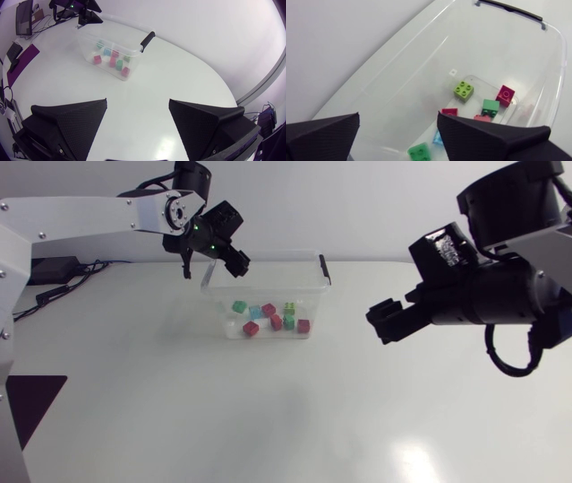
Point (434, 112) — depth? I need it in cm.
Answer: roughly 29.5 centimeters
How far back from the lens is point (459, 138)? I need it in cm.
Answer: roughly 7.8 centimeters
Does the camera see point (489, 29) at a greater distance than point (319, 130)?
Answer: yes
